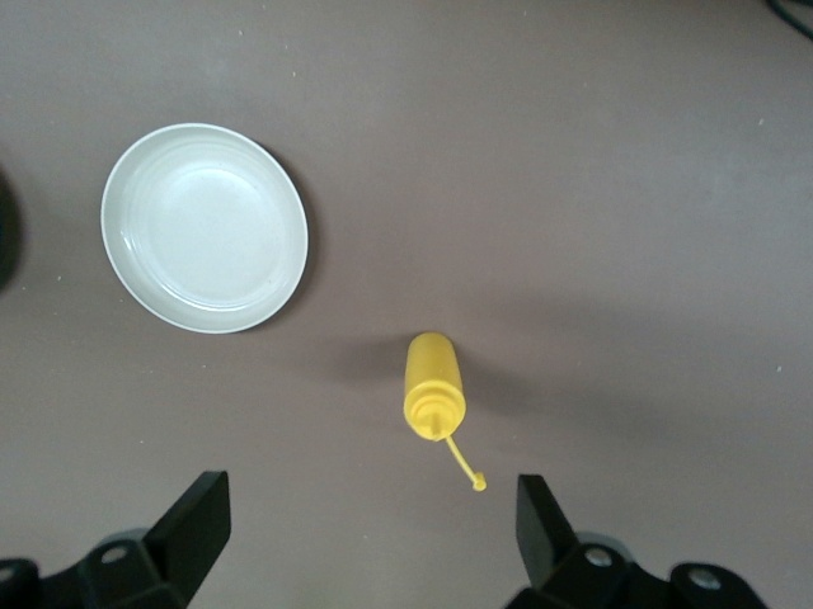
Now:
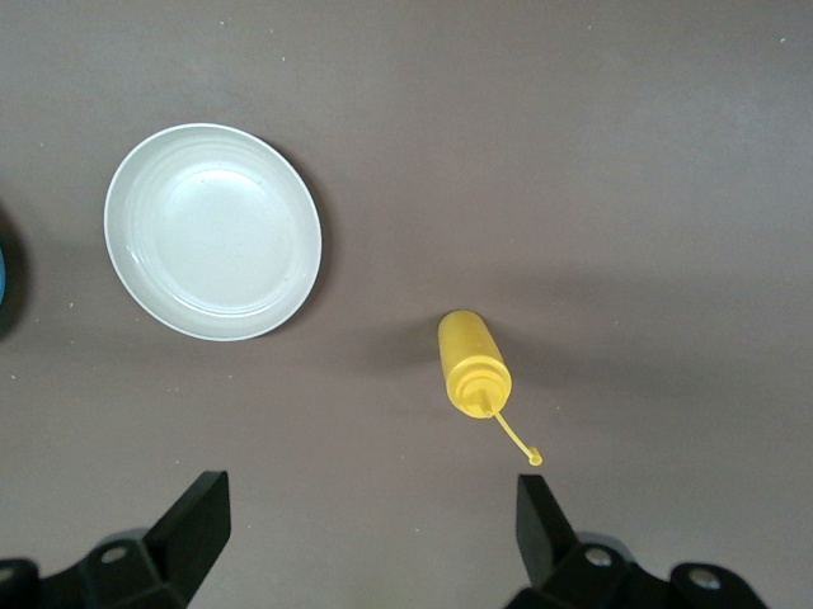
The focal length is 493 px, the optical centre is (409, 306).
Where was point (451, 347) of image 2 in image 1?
[416, 367]
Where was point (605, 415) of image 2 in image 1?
[558, 450]
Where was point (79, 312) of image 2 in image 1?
[66, 286]
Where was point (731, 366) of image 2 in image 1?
[682, 418]
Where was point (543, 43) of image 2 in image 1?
[540, 93]
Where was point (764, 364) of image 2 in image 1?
[713, 420]
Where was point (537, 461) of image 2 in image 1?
[481, 486]
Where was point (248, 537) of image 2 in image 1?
hidden
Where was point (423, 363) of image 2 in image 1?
[391, 378]
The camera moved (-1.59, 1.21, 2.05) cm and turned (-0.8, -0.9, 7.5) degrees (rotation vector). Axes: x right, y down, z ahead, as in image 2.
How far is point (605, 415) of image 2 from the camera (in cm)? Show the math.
In image 1: (558, 450)
Lens distortion: small
Corrected for the turn = (558, 450) rotated by (0.8, 0.9, -7.5) degrees = (583, 422)
Shift in x = 583 − 605 = -22 px
Pixels from centre = 583 − 409 = 174 px
Depth = (focal length × move right − pixels from centre × move ahead) / shift = (493 × (-1.59) − 174 × 2.05) / (-22) = (-783.87 − 356.7) / (-22) = -1140.57 / (-22) = 51.8 cm
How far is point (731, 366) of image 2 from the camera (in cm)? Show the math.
In image 1: (682, 418)
Lens distortion: small
Corrected for the turn = (682, 418) rotated by (0.8, 0.9, -7.5) degrees = (703, 375)
Shift in x = 703 − 731 = -28 px
Pixels from centre = 703 − 409 = 294 px
Depth = (focal length × move right − pixels from centre × move ahead) / shift = (493 × (-1.59) − 294 × 2.05) / (-28) = (-783.87 − 602.7) / (-28) = -1386.57 / (-28) = 49.5 cm
